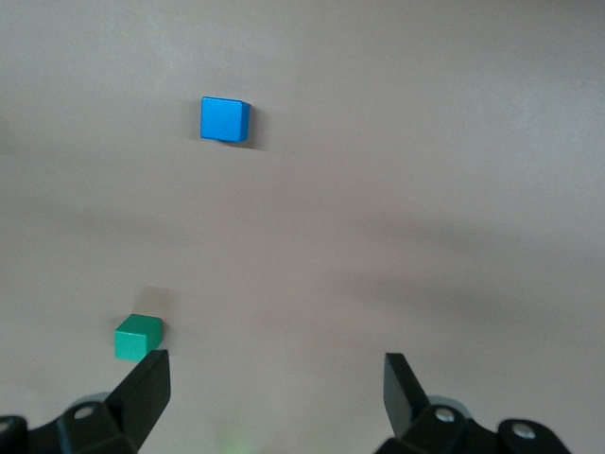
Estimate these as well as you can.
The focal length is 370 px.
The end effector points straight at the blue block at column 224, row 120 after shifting 8.3 cm to the left and 15.7 cm up.
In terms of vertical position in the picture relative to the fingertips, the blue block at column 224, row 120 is further up.
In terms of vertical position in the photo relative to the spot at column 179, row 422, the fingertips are further up.
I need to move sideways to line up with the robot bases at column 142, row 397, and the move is 4.5 cm to the left.
